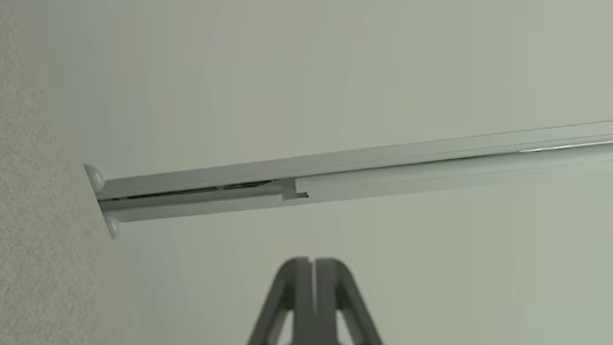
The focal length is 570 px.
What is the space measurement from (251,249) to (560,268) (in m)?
0.46

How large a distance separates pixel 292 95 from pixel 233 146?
10.2 cm

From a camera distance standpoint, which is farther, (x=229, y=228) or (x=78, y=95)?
(x=229, y=228)

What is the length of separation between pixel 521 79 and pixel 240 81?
1.137 feet

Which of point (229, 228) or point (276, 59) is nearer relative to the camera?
point (276, 59)

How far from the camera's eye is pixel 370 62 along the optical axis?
0.70 metres

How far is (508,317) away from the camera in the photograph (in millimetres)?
863

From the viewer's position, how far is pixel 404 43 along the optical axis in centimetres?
68.8

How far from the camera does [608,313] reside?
860 mm

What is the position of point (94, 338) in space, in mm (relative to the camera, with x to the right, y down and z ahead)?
(-133, 105, 353)

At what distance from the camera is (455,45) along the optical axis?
690 millimetres

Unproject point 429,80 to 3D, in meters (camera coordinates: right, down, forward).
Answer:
(0.153, -0.112, 0.706)

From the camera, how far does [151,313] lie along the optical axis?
846 mm

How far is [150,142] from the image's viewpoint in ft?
2.41

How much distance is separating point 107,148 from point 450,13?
45.1cm

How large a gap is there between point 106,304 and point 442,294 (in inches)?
22.77

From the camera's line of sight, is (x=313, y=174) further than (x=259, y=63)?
Yes

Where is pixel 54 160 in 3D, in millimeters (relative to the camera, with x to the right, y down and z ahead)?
(-154, -7, 356)

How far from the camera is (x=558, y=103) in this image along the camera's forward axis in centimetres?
72.3

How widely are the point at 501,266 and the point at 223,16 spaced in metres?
0.52

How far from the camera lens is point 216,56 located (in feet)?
2.26
